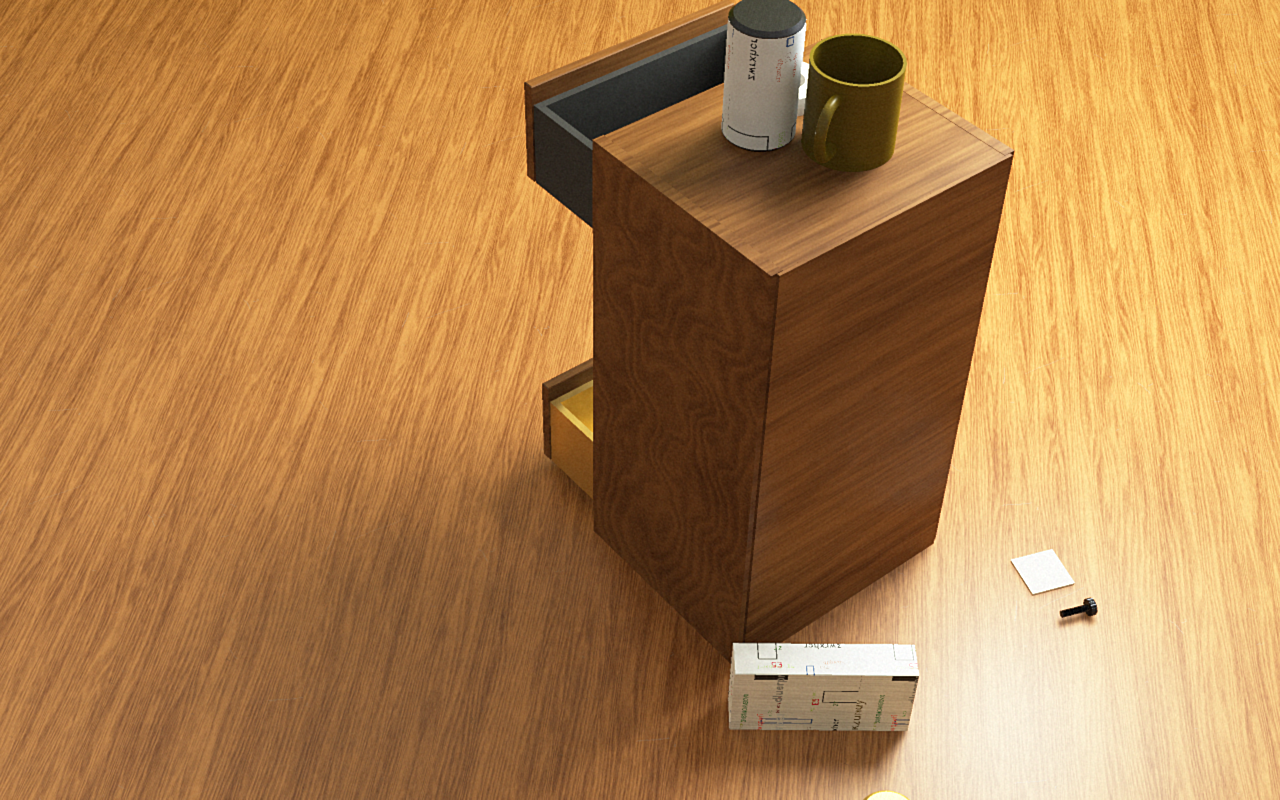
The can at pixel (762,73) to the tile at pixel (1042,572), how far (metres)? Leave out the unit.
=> 0.68
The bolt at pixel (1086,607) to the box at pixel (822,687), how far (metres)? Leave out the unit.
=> 0.33
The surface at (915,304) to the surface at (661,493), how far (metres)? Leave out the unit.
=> 0.33
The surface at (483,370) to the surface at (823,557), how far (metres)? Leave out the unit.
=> 0.54
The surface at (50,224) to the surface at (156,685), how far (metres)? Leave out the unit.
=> 0.80
